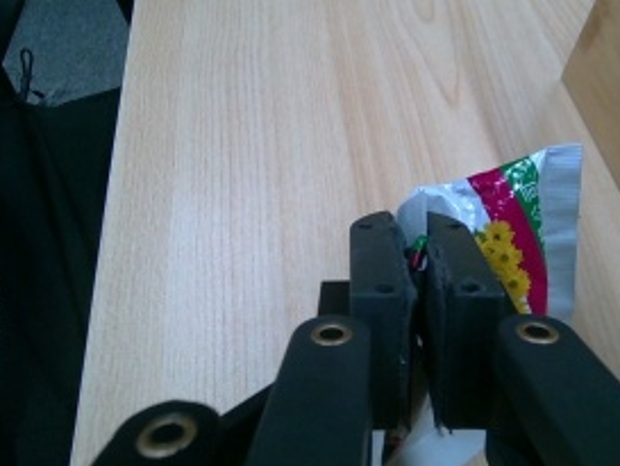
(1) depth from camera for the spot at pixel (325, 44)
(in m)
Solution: 0.203 m
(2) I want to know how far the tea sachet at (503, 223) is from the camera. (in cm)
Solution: 10.4 cm
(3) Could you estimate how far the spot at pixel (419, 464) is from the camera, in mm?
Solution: 92 mm
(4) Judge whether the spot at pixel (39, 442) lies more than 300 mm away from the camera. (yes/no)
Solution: no
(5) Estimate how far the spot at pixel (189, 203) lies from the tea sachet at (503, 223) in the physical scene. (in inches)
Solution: 4.1 in
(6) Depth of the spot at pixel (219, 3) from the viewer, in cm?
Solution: 22.1 cm
